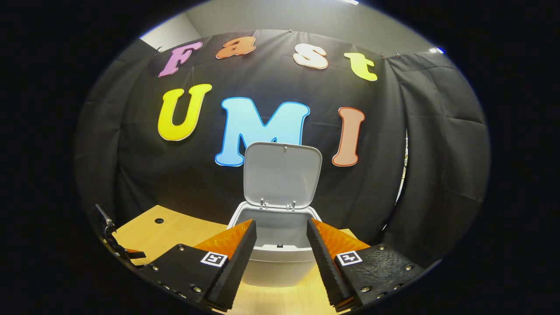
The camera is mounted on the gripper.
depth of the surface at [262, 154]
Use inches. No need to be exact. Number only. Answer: 12
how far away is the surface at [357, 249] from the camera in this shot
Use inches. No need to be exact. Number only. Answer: 3
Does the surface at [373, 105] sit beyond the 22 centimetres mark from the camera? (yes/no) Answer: Yes.
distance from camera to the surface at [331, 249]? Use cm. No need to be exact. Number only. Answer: 8
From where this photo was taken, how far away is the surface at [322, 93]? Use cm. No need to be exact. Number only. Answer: 50
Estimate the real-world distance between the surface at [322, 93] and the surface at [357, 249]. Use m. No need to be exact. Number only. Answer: 0.59
